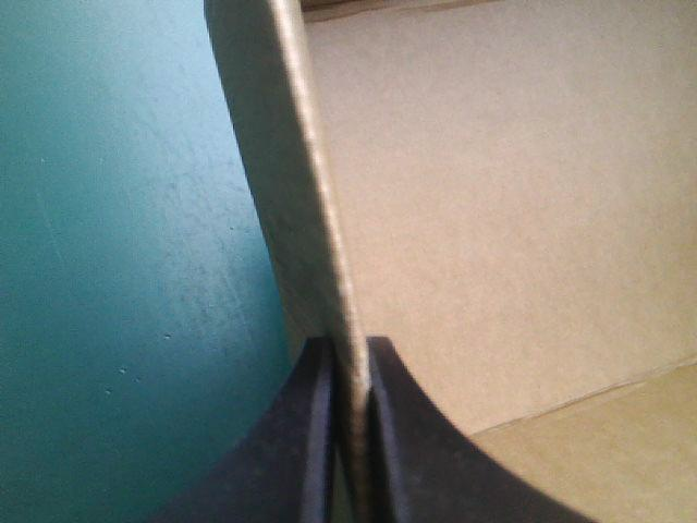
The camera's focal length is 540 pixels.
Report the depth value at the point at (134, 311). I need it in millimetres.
326 millimeters
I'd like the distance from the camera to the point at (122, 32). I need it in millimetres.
365 millimeters
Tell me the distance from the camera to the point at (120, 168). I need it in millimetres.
344 millimeters
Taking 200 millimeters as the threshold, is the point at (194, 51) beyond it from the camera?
yes
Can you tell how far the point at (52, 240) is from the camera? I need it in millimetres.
327 millimeters
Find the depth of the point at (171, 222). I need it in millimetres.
342 millimeters
